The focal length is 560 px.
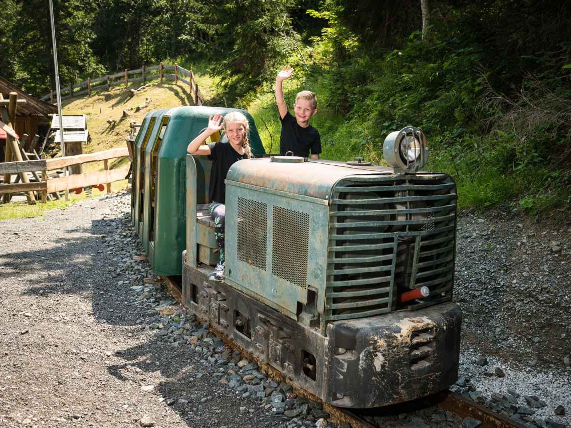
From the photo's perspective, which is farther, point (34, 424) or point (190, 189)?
point (190, 189)

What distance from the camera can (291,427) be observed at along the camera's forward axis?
3.76 metres

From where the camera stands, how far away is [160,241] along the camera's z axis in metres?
6.31

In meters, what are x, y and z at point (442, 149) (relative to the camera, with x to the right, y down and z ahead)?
(2.81, -1.16, 9.89)

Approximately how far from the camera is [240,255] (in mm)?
4483

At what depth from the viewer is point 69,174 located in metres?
17.5

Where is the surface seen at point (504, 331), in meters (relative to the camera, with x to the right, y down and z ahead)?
(2.16, 1.16, 5.43)

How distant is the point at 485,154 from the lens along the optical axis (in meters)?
8.71

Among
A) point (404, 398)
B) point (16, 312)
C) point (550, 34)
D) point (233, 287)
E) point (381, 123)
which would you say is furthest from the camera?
point (381, 123)

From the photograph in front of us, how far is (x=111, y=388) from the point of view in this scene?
14.5ft

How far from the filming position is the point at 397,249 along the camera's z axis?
3691 mm

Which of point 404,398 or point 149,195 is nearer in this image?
point 404,398

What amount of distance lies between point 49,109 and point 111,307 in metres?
19.2

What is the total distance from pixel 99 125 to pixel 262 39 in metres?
15.5

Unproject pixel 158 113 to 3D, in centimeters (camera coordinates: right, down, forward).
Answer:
(-171, -135, 753)

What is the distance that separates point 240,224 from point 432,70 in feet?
26.0

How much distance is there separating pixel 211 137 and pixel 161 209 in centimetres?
109

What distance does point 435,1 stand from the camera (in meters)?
12.2

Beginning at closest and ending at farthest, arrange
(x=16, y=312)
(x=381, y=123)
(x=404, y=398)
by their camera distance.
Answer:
(x=404, y=398), (x=16, y=312), (x=381, y=123)

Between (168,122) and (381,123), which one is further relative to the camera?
(381,123)

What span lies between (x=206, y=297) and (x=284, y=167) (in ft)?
5.21

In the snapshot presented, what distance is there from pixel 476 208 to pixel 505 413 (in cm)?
433

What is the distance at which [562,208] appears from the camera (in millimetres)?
6792
